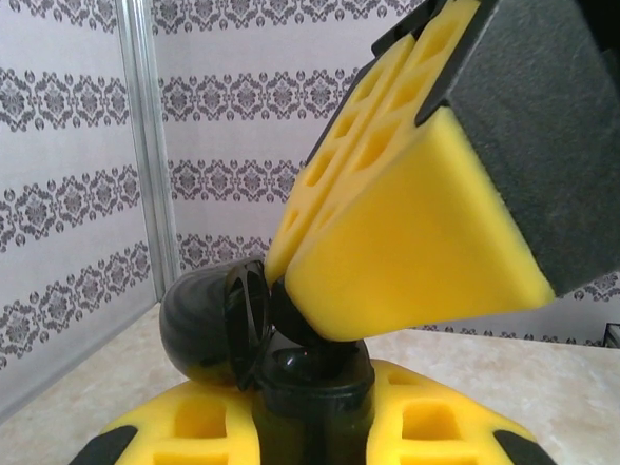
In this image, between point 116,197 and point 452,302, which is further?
point 116,197

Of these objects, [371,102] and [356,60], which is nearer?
[371,102]

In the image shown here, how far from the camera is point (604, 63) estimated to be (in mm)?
63

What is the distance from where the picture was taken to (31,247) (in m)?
0.512

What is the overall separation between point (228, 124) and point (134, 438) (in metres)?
0.645

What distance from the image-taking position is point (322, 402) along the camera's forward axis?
7.1cm

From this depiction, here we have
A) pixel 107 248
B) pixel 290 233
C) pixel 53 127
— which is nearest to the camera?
pixel 290 233

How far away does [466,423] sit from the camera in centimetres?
7.1

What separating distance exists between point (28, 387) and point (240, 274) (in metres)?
0.581

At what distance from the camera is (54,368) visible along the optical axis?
551mm

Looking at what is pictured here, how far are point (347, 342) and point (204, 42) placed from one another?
2.171 feet

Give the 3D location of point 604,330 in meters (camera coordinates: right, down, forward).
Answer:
(0.438, 0.146, 0.609)

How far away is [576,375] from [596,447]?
0.120m

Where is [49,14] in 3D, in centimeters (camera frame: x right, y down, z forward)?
(-33.2, -27.7, 52.1)

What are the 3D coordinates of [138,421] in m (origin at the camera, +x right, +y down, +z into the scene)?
(-0.030, 0.033, 0.072)

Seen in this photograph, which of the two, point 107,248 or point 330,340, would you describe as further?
point 107,248

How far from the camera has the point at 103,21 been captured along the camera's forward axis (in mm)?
609

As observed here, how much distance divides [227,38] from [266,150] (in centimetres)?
17.7

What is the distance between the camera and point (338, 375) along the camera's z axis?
7.6 centimetres

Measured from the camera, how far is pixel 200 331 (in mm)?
78

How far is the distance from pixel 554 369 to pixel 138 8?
30.62 inches

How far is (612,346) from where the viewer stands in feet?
1.931

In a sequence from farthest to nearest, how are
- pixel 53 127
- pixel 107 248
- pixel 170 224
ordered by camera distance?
pixel 170 224
pixel 107 248
pixel 53 127
